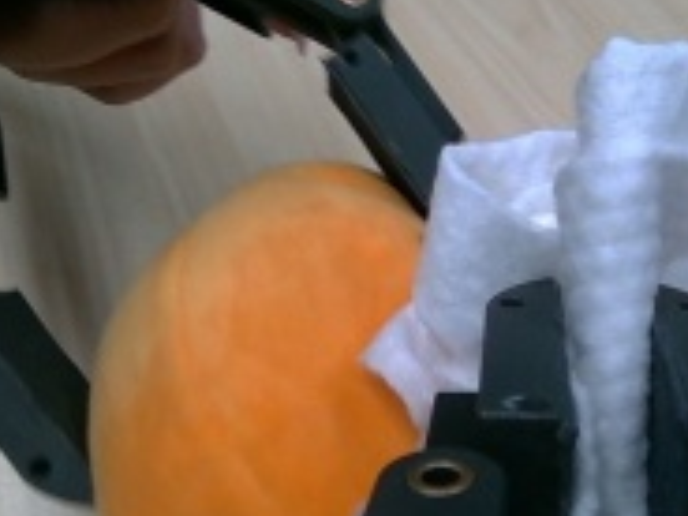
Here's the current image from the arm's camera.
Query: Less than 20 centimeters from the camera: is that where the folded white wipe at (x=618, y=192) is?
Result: Yes.
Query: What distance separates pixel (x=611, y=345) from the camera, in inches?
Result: 3.3
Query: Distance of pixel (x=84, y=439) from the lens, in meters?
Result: 0.136
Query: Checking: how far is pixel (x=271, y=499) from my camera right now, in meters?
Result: 0.098
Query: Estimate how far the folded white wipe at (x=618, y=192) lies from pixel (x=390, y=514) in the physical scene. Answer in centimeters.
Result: 4.3
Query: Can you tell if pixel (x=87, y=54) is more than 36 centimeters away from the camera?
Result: No.
